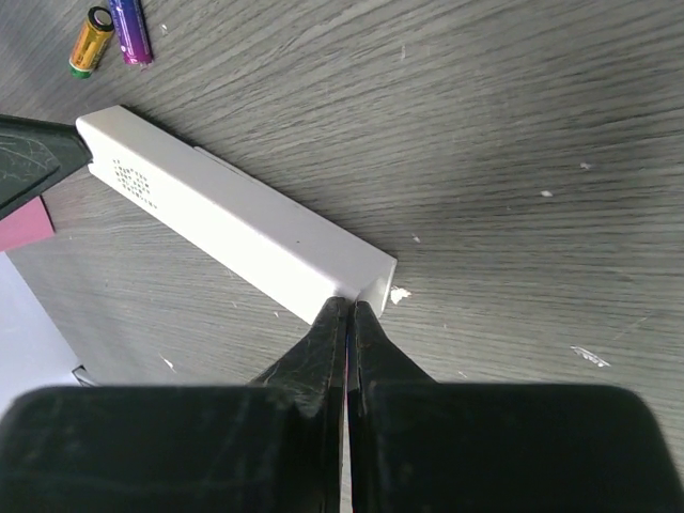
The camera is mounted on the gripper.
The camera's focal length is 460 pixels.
Q: What distance is point x=609, y=155 from the camera at (inches)?
A: around 4.0 inches
Q: Give the depth of point x=425, y=52 relative to the camera. [inches]
A: around 4.6 inches
Q: I'd like the distance from the camera to point x=589, y=146. [inches]
A: around 4.0 inches
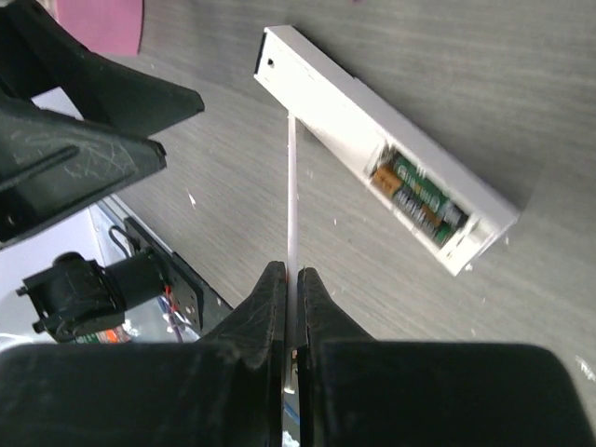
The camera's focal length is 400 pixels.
Q: What distance is point x=157, y=188 from the camera at (inches)?
A: around 18.3 inches
Q: Give the depth of point x=481, y=56 relative to the camera. [inches]
A: around 6.1 inches
Q: I'd like the distance from the camera to point x=560, y=341. [inches]
A: around 6.7 inches
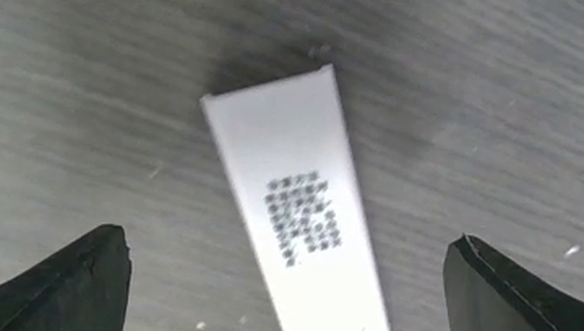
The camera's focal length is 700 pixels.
Q: What distance is point x=296, y=250 from the camera at (inches)?
A: around 7.1 inches
Q: Give the depth of point x=479, y=138 relative to the camera. [inches]
A: around 6.6 inches
Q: I'd like the distance from the camera to point x=42, y=309. [inches]
A: around 3.9 inches
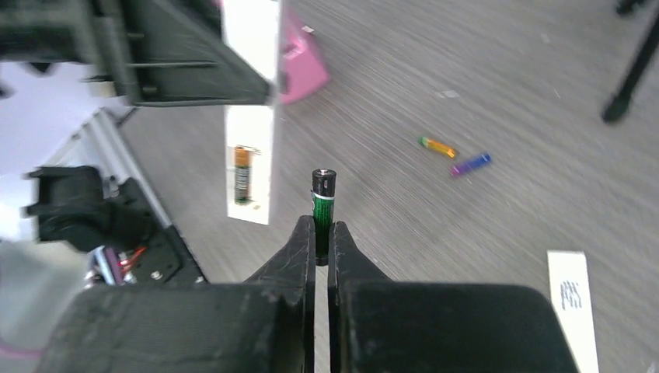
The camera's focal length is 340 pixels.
Q: What distance is point x=395, y=264 from the camera at (inches)?
A: around 14.0 inches
Q: Give the depth of point x=498, y=229 relative to the camera. [inches]
A: around 13.1 inches
Q: I'd like the distance from the camera to point x=629, y=37. [inches]
A: around 13.8 inches
